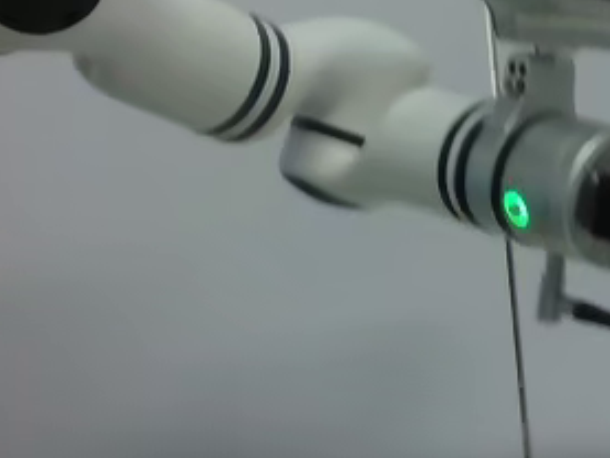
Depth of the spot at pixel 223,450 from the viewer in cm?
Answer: ~87.4 centimetres
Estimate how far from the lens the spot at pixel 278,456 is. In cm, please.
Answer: ~87.3 centimetres
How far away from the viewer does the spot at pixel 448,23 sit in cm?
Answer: ~84.2 centimetres
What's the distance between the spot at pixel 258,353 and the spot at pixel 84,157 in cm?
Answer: ~16.4 centimetres
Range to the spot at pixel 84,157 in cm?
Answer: ~85.7 centimetres
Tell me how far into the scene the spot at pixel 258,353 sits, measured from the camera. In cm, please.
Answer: ~86.7 centimetres
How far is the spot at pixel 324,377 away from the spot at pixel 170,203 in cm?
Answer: ~14.8 centimetres
